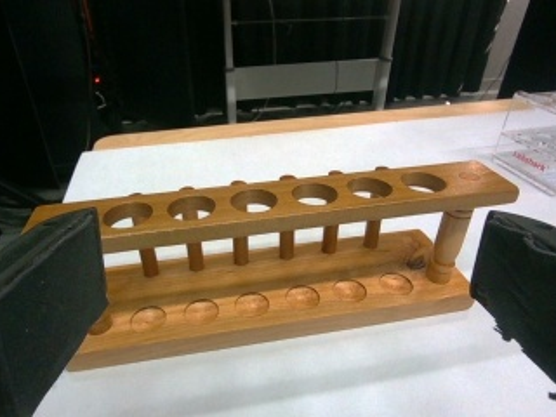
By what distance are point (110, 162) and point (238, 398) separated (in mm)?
306

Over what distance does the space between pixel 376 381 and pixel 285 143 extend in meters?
0.306

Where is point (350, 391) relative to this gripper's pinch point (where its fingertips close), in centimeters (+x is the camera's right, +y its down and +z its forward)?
(3.5, 8.6, 8.0)

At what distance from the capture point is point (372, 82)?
191.1 cm

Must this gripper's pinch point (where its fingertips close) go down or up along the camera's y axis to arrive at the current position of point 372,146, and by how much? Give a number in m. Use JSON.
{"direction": "up", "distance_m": 0.079}

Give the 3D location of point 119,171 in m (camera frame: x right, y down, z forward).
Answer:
(-0.167, -0.039, 0.386)

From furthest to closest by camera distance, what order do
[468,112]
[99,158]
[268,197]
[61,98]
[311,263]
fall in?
1. [61,98]
2. [468,112]
3. [99,158]
4. [311,263]
5. [268,197]

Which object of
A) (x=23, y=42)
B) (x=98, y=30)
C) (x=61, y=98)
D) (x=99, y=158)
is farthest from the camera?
(x=98, y=30)

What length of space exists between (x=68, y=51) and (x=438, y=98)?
2195mm

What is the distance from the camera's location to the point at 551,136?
0.370 m

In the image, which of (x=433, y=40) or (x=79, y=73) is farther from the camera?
(x=433, y=40)

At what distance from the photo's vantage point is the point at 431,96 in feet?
8.285

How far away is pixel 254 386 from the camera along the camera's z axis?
0.194m

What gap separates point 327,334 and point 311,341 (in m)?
0.011

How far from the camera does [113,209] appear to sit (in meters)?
0.178

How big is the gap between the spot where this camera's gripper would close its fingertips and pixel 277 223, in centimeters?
6.1

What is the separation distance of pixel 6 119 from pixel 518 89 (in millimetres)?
1789

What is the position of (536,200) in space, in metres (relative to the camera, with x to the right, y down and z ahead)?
(0.231, -0.007, 0.354)

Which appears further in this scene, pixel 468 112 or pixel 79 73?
pixel 79 73

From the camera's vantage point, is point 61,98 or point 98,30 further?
point 98,30

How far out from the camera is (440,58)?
239.6 centimetres

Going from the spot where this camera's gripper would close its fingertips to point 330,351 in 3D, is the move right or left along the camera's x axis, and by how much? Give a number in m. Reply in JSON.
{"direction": "right", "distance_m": 0.028}

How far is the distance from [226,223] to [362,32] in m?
2.277

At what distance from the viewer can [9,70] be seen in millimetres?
1092

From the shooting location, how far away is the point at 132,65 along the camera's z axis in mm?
1752

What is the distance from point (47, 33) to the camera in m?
1.160

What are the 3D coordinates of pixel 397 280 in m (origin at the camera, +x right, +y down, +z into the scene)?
(0.074, 0.045, 0.242)
